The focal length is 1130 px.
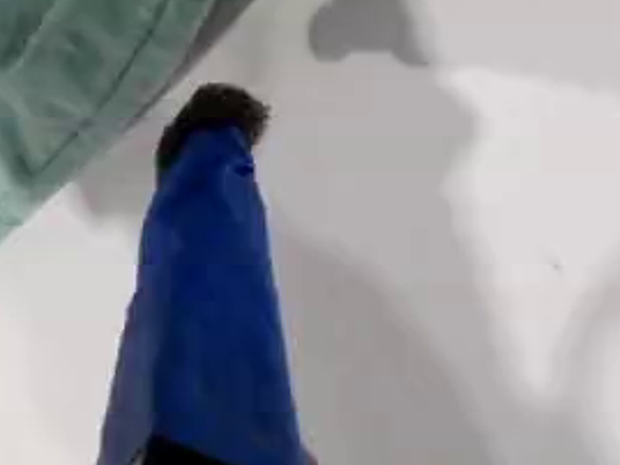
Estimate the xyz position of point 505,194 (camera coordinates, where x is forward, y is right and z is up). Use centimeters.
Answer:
(16.2, 2.7, 0.5)

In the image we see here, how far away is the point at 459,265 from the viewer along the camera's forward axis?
168 millimetres

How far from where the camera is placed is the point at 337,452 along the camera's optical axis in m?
0.189

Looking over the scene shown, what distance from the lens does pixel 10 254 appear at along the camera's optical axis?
0.197 metres

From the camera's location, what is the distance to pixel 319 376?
7.26 inches

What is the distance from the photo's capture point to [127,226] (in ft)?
0.608

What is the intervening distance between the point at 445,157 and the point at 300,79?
0.077 feet

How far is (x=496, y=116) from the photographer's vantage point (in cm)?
15.8

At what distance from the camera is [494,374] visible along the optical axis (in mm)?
173

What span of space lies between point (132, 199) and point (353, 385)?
46mm

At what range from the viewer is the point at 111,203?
184 millimetres

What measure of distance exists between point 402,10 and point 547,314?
0.048 m

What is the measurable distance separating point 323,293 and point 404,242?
16mm

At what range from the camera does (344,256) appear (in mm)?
175

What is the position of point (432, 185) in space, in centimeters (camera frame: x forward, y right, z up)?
(16.5, 1.7, 0.7)

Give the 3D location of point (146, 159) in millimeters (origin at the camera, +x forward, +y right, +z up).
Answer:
(172, -25, 11)
